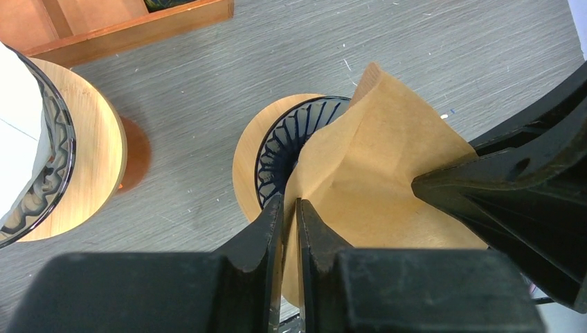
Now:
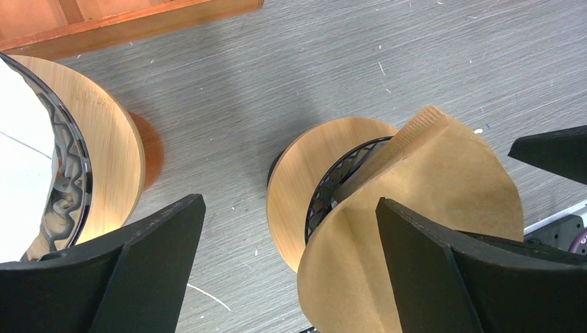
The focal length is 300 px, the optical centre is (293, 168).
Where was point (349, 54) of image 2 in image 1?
[315, 53]
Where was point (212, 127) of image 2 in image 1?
[194, 126]
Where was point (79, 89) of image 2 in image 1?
[67, 82]
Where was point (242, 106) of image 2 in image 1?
[221, 105]
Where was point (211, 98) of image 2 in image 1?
[192, 99]
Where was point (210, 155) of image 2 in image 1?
[193, 151]
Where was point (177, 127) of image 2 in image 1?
[162, 128]
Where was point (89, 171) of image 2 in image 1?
[74, 136]
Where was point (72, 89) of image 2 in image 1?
[60, 83]
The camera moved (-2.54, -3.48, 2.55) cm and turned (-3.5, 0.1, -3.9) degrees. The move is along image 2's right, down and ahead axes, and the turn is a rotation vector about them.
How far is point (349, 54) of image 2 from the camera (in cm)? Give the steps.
In image 1: (315, 53)
Lens distortion: small
Without the rotation = (315, 53) rotated by (3.5, -0.1, 3.9) degrees = (324, 33)
Disparity in x = 324 − 349 = -25 px
Pixels from centre = 324 − 293 = 31 px
Depth = (focal length × move right − pixels from centre × move ahead) / disparity = (300 × (-2.54) − 31 × 2.55) / (-25) = (-762 − 79.05) / (-25) = -841.05 / (-25) = 33.6 cm
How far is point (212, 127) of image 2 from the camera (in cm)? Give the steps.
In image 1: (194, 126)
Lens distortion: small
Without the rotation = (194, 126) rotated by (3.5, -0.1, 3.9) degrees = (196, 100)
Disparity in y = 100 − 127 = -27 px
Pixels from centre = 100 − 168 = -68 px
Depth = (focal length × move down − pixels from centre × move ahead) / disparity = (300 × (-3.48) − (-68) × 2.55) / (-27) = (-1044 − (-173.4)) / (-27) = -870.6 / (-27) = 32.2 cm
